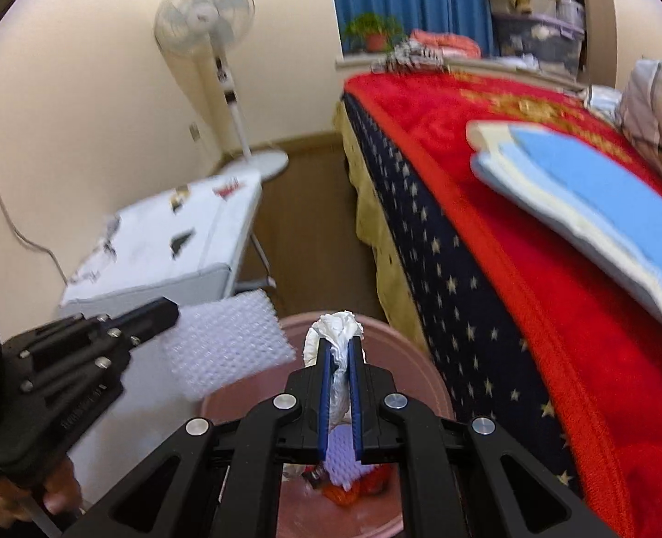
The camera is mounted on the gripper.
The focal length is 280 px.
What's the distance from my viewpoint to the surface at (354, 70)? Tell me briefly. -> Depth: 49.0 in.
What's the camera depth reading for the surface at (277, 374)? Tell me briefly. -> Its depth is about 11.9 in.
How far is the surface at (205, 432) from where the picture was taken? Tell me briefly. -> Depth: 2.4 in.
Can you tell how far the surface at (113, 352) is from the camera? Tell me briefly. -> The depth is 4.3 in.
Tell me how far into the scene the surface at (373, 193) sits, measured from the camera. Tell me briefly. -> Maybe 17.8 in.
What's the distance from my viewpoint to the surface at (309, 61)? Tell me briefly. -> 46.6 in.
